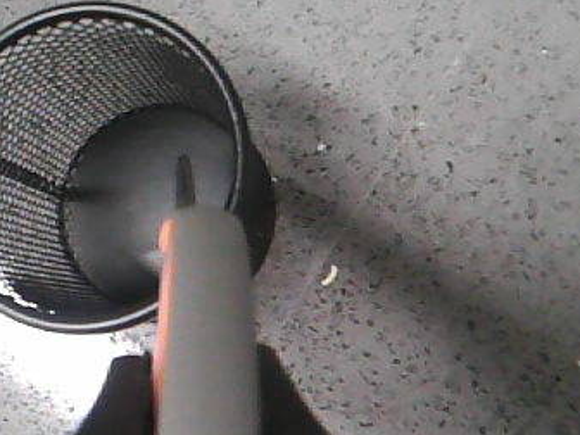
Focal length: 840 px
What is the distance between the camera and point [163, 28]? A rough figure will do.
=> The photo places point [163, 28] at a depth of 221 millimetres.
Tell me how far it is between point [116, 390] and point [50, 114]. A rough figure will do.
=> The Euclidean distance from point [116, 390] to point [50, 114] measures 193 millimetres.
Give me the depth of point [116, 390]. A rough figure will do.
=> The distance from the camera to point [116, 390] is 99 millimetres.
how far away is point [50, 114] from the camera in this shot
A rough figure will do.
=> The camera sees point [50, 114] at a depth of 274 millimetres.
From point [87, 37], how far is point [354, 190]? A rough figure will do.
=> As the crow flies, point [87, 37] to point [354, 190] is 116 millimetres.
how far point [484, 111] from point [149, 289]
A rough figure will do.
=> The distance separating point [484, 111] and point [149, 289] is roughly 136 millimetres.
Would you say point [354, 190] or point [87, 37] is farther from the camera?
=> Depth comparison of point [354, 190] and point [87, 37]: the farther is point [354, 190].
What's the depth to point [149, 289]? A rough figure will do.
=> Looking through the camera, point [149, 289] is about 305 millimetres away.
